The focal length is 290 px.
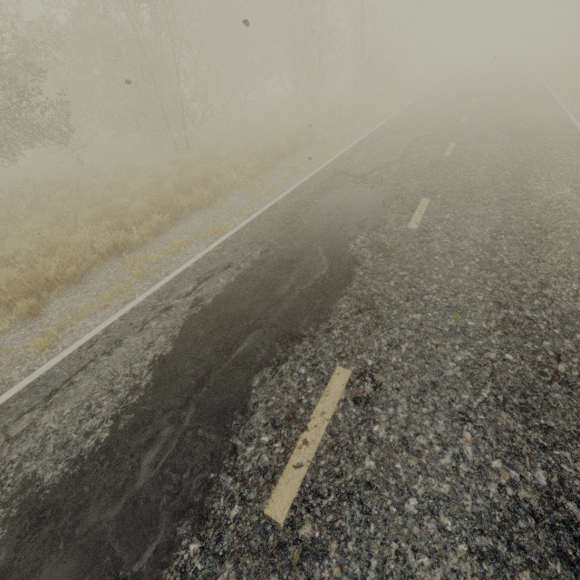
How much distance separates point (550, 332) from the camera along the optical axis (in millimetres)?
3289

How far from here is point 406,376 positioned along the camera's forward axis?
9.90 feet

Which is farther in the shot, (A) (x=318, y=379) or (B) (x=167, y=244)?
(B) (x=167, y=244)

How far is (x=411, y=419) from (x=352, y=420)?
534mm

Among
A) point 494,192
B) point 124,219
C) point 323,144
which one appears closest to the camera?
point 494,192

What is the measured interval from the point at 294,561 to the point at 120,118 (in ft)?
66.0

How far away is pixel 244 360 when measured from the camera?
344cm

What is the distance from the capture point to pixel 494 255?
4.52m

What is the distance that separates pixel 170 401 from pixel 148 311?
6.24ft

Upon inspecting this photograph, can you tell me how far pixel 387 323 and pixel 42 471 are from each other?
3.88 meters

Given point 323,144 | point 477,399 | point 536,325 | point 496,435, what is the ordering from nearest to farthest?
point 496,435 → point 477,399 → point 536,325 → point 323,144

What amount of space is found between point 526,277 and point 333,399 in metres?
3.34

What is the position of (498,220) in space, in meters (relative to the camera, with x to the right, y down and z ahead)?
(3.85, -1.28, 5.34)

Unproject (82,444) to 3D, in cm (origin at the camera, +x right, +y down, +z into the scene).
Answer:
(-205, 153, 288)

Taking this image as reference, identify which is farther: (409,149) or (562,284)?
(409,149)

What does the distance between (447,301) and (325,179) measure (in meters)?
5.81

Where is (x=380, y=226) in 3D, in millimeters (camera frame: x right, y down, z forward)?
(1765, -1250, 5676)

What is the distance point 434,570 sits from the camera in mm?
1889

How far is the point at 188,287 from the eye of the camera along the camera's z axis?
4906 millimetres

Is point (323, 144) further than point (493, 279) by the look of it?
Yes

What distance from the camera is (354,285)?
429cm
